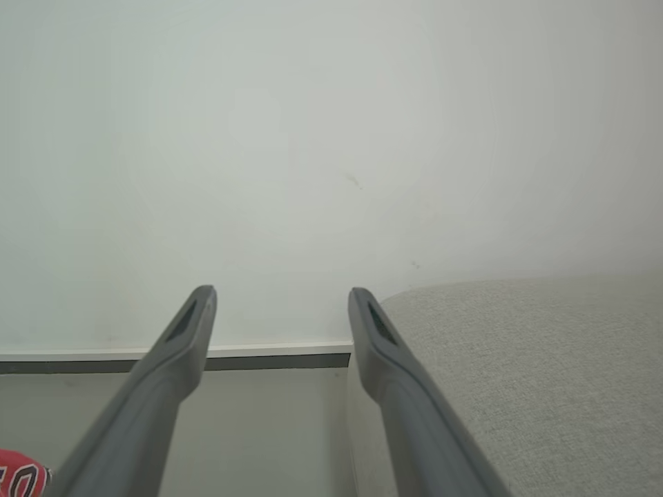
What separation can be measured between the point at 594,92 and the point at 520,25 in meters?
0.169

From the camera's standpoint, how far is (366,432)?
346 mm

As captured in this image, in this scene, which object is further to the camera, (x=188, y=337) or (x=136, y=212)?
(x=136, y=212)

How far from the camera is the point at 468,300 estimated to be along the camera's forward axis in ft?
1.322

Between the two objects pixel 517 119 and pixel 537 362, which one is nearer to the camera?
pixel 537 362

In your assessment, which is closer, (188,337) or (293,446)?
(188,337)

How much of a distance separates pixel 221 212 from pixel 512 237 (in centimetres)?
55.9

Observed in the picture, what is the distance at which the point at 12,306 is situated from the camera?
0.640m

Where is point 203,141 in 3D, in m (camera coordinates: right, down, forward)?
(-0.222, -0.186, 0.567)

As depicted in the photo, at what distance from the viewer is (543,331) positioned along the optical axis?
0.333 meters

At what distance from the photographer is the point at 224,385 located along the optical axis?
71.4 cm

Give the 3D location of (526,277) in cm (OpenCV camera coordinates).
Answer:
(39.1, 6.0, 72.5)

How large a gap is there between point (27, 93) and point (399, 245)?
71.1cm

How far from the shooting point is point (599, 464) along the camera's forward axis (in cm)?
21.5

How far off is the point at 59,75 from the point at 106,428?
68.6cm

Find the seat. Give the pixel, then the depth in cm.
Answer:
[571,359], 29.7 cm

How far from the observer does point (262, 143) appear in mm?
579

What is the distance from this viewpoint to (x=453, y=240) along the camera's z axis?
68.0cm
